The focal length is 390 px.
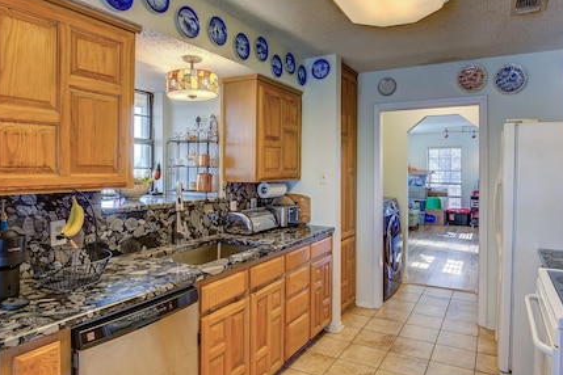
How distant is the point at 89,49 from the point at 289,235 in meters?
1.80

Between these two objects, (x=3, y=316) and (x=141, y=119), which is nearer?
(x=3, y=316)

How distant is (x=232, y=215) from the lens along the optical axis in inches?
113

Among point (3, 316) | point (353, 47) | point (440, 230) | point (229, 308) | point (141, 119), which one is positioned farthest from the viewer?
point (440, 230)

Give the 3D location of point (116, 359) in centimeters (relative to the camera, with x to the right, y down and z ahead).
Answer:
(-62, 64, 149)

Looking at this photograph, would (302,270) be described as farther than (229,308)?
Yes

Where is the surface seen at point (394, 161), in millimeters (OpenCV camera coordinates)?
(1446, -339, 4968)

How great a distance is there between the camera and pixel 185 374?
71.3 inches

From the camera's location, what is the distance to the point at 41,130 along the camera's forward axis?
4.96 feet

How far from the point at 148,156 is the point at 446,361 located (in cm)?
333

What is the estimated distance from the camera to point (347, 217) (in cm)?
372

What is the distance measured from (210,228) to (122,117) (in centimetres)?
124

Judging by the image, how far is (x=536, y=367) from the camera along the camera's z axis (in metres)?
2.05

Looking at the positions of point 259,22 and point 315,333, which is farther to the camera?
point 315,333

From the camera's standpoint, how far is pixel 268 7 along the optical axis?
7.64ft

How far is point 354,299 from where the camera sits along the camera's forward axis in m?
3.99

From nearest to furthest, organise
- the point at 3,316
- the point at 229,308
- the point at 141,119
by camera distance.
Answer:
the point at 3,316
the point at 229,308
the point at 141,119

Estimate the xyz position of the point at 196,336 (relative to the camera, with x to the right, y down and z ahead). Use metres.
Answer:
(-0.40, 0.70, 1.87)

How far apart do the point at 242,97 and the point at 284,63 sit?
0.51 metres

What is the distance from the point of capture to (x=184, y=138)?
13.1 ft

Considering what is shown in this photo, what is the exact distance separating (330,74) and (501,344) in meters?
2.38

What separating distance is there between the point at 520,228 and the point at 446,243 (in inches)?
190

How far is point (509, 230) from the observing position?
2528mm
